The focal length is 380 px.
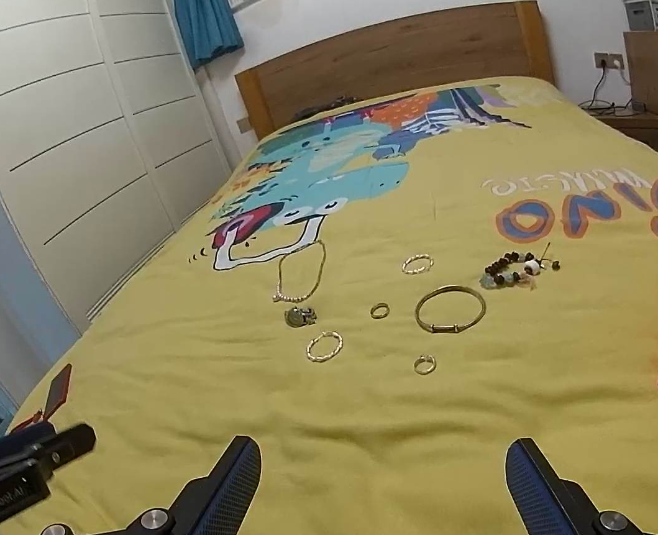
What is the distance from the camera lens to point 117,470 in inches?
13.32

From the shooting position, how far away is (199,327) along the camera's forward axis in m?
0.53

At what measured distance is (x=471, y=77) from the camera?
5.213ft

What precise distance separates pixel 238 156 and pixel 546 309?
85.03 inches

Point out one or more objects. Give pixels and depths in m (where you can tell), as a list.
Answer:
- bead bracelet [517, 274]
- chain necklace [303, 277]
- plain gold bangle [450, 309]
- twisted gold bangle [323, 347]
- yellow bedspread [374, 445]: 0.258 m
- pendant [301, 317]: 0.442 m

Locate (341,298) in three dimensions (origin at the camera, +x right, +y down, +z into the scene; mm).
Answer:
(14, 36, 446)

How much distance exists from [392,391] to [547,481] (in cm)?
23.0

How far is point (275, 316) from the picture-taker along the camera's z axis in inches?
18.39

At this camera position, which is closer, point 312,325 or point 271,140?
point 312,325

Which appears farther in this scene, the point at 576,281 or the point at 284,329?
the point at 284,329

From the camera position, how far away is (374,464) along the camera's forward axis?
244 mm

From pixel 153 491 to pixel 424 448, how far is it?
0.27 m

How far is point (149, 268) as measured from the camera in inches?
38.79

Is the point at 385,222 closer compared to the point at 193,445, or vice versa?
the point at 193,445

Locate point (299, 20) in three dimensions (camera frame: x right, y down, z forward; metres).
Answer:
(-0.201, -1.299, 1.699)

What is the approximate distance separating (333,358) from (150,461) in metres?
0.23

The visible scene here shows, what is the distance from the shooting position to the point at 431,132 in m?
1.10

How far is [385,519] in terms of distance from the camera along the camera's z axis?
200 millimetres
